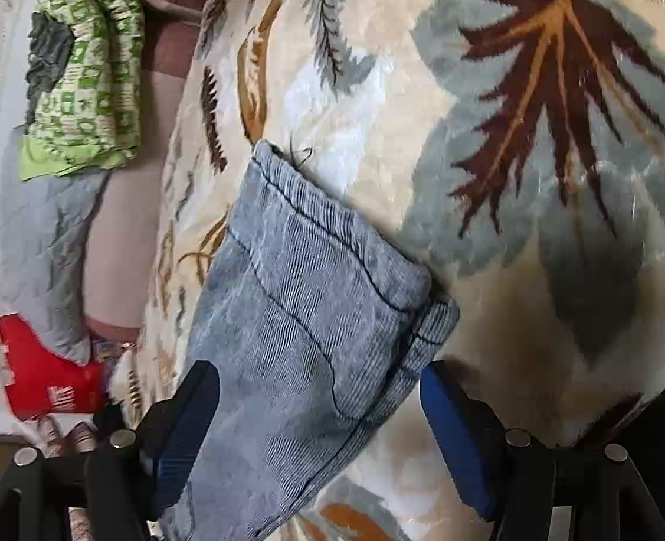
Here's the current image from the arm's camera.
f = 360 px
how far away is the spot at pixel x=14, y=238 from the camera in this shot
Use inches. Around 25.8 in
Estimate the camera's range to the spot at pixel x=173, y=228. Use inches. Around 20.2 in
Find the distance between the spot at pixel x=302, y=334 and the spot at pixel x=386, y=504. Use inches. Around 3.7 in
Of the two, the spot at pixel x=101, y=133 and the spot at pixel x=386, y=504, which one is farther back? The spot at pixel x=101, y=133
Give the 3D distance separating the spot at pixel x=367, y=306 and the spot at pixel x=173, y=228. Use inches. Around 18.1 in
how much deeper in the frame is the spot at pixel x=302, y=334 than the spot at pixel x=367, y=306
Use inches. Around 1.4 in
